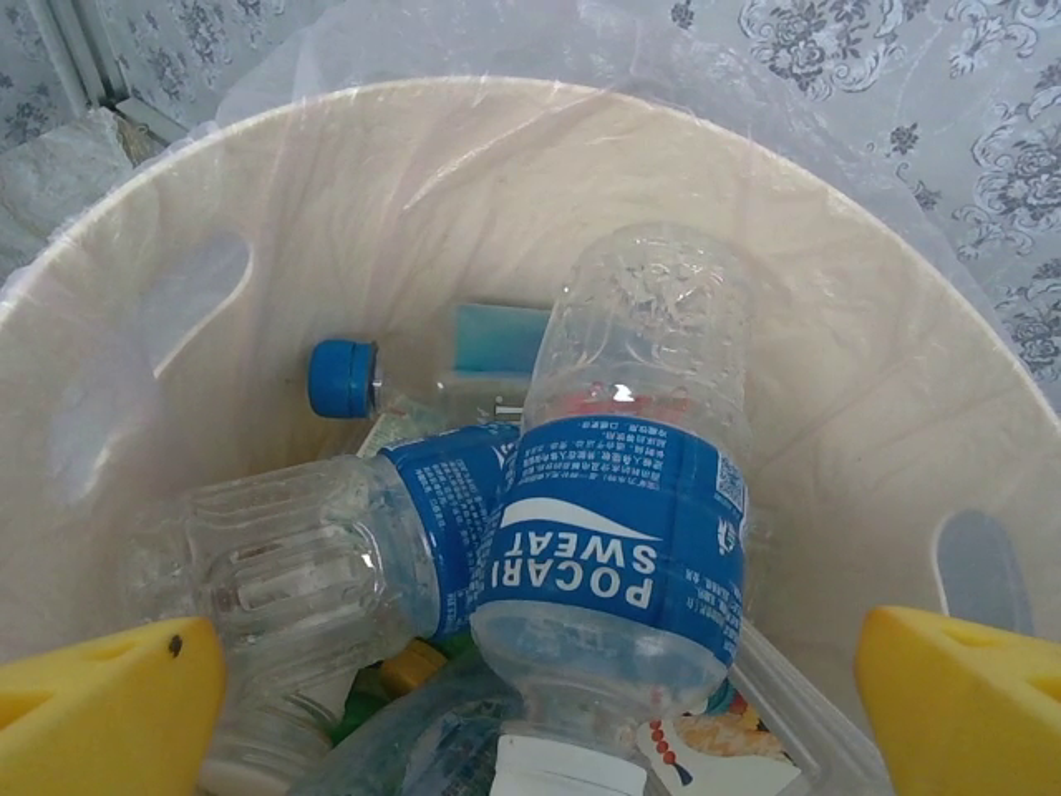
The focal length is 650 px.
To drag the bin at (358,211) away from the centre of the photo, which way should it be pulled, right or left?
left
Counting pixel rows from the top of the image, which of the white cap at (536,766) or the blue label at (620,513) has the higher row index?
the white cap
